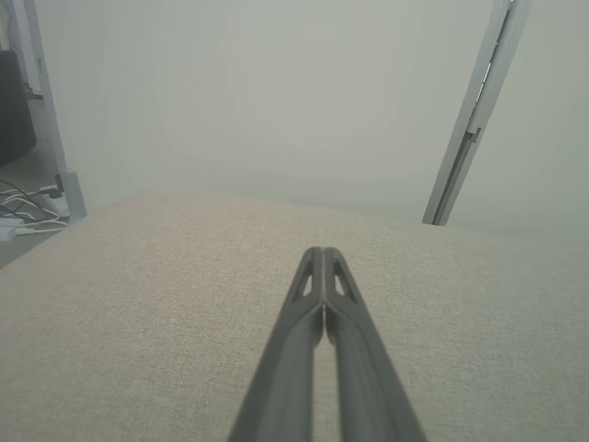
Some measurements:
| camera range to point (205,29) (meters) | 0.608 |
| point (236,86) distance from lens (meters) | 0.654 |
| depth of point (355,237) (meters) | 0.388 |
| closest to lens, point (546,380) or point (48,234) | point (546,380) |
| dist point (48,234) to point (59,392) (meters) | 1.007 |
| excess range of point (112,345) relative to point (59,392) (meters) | 0.030 |
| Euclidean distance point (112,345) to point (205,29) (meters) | 0.611 |
